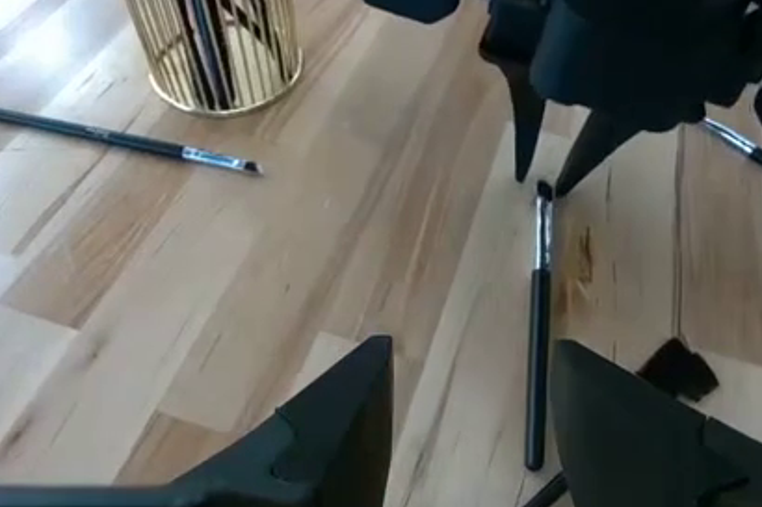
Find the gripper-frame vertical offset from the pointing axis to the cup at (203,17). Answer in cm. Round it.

Up: 7 cm

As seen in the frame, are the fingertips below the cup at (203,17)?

Yes

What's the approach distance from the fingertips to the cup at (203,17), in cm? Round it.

20 cm

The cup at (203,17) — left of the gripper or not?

Yes

